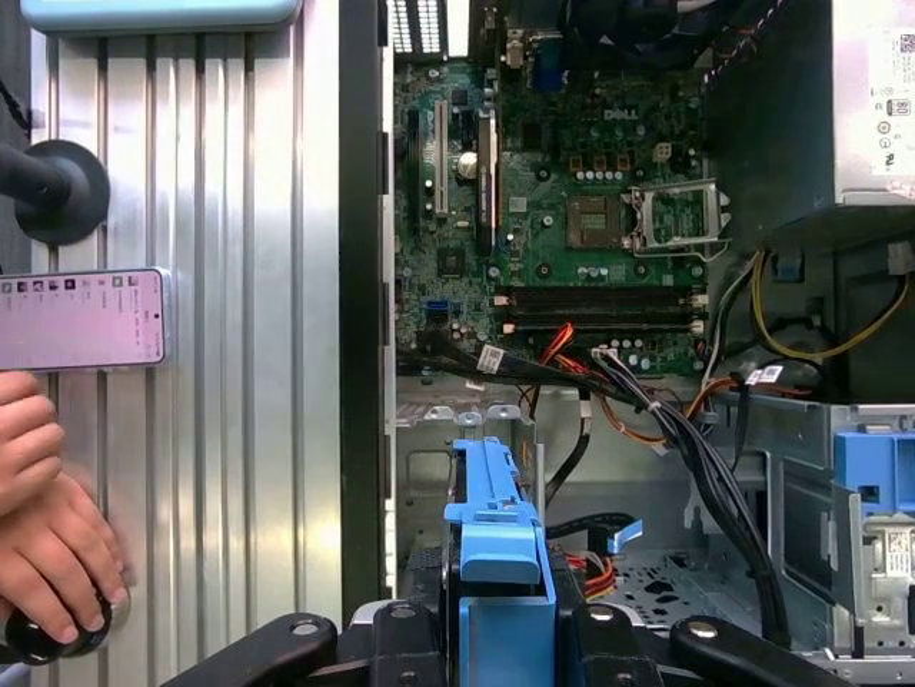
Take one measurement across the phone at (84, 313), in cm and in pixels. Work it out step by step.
Real size ≈ 7.6 cm
Endpoints: (82, 272), (87, 368)
Size in the image = √((87 - 82)² + (368 - 272)²) = 96 px
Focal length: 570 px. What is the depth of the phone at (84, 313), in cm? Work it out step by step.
Depth = focal length × real size / size in the image = 570 × 7.6 / 96 = 45.1 cm
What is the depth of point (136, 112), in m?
0.454
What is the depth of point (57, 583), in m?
0.395
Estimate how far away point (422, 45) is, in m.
0.419
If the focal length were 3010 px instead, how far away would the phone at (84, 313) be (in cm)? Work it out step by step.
Depth = focal length × real size / size in the image = 3010 × 7.6 / 96 = 238.3 cm
